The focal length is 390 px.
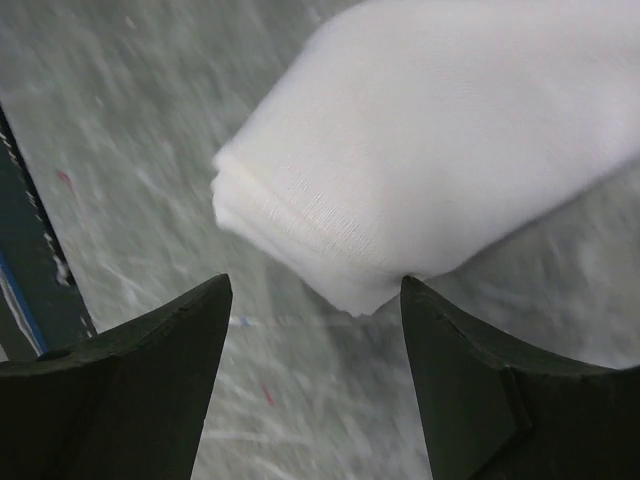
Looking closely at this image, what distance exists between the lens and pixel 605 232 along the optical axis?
0.13 metres

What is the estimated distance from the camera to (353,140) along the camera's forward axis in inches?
5.30

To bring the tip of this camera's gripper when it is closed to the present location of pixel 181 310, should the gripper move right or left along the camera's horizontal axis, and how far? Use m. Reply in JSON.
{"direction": "left", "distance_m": 0.034}

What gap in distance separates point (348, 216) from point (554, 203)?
2.69 inches

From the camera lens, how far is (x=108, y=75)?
0.19 metres

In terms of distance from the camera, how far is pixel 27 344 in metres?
0.30

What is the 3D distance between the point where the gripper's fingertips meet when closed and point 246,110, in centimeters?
8.0

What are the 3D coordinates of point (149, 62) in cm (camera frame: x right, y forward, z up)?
(-8.1, 17.7, 8.0)

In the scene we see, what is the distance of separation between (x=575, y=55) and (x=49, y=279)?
1.028 ft

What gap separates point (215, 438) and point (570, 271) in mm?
229

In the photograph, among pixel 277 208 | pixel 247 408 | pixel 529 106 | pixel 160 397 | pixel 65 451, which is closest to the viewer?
pixel 65 451

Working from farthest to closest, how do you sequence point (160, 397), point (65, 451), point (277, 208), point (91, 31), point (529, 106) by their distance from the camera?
point (91, 31)
point (277, 208)
point (529, 106)
point (160, 397)
point (65, 451)

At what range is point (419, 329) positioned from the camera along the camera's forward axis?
0.12 m

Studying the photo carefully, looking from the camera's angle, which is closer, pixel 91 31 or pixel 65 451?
pixel 65 451

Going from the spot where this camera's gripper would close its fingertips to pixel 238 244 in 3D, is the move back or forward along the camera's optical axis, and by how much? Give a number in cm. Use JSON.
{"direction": "forward", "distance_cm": 4.2}

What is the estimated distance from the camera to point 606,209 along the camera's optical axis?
126 mm

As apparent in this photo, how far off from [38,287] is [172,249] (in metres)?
0.14

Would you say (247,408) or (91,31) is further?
(247,408)

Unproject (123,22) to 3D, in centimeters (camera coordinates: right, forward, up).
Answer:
(-9.2, 17.6, 9.7)

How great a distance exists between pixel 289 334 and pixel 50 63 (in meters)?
0.19

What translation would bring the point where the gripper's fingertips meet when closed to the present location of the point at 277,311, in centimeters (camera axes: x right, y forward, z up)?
(-2.0, 4.7, -1.8)

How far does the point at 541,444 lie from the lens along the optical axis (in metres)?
0.06

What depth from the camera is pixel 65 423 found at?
0.192ft

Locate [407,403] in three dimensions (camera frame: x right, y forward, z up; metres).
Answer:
(0.037, 0.183, -0.078)

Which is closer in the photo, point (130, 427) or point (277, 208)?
point (130, 427)

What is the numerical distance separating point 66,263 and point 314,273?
0.19 m

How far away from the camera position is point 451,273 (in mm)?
154
